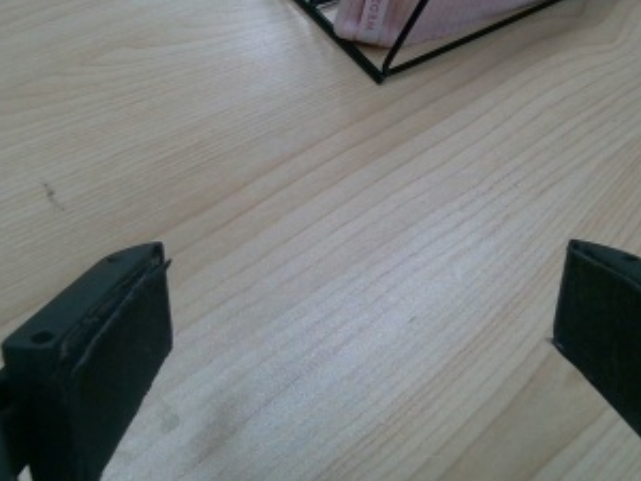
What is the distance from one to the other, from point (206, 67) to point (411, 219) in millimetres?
122

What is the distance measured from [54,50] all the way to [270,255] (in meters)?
0.153

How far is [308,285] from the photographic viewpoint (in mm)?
168

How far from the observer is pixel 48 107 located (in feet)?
0.658

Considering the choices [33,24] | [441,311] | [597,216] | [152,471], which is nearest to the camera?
[152,471]

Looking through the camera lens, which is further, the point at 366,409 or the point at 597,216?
the point at 597,216

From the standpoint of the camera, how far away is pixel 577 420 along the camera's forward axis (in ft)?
0.495

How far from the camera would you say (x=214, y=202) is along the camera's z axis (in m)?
0.183

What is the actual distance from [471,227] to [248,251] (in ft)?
0.289

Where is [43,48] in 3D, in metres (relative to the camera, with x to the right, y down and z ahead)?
(-0.133, -0.093, 0.218)

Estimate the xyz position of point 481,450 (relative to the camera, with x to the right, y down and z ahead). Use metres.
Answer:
(0.050, 0.065, 0.145)

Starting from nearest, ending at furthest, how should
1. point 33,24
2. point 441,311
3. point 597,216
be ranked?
point 441,311 → point 597,216 → point 33,24

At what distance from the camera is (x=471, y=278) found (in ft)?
0.572

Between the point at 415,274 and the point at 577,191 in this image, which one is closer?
the point at 415,274

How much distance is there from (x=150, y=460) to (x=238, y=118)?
139mm

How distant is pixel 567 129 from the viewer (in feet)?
0.712

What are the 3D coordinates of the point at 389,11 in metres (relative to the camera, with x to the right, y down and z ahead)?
(0.032, -0.105, 0.212)

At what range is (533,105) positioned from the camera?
0.223 m

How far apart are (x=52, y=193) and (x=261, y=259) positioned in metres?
0.088

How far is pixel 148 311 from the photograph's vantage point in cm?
8.5

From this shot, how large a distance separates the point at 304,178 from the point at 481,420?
11.0cm

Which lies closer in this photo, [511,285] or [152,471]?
[152,471]

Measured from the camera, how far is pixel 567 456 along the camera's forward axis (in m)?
0.145
